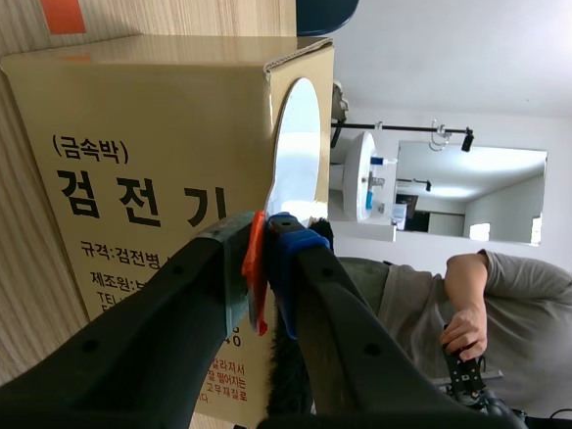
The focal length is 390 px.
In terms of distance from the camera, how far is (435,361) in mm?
822

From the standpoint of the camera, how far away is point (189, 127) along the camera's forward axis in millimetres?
126

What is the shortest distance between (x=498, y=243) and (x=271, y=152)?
2.519 m

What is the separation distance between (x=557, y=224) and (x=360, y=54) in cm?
150.4

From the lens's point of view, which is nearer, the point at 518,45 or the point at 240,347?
the point at 240,347

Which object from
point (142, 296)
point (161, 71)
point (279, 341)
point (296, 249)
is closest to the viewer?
point (142, 296)

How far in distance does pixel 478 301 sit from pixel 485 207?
6.469ft

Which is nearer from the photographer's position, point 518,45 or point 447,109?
point 518,45

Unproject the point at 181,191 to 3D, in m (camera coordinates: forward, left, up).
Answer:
(0.139, 0.037, 0.008)

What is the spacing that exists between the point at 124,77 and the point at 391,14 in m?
1.679

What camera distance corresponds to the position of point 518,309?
839mm

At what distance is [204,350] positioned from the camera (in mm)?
93

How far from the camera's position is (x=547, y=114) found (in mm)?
2142

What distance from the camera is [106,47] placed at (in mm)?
166

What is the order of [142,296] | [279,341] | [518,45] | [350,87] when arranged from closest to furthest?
[142,296], [279,341], [518,45], [350,87]

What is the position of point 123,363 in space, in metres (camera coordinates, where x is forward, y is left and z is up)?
(0.062, 0.026, -0.024)

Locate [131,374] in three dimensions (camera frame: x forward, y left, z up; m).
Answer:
(0.065, 0.026, -0.027)

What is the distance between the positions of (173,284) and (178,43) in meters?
0.132

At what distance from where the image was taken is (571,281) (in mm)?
810

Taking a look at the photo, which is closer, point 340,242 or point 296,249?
point 296,249

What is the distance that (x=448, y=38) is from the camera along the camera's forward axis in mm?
1627

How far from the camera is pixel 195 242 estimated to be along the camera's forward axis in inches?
3.89

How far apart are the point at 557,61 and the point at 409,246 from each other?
4.163 ft
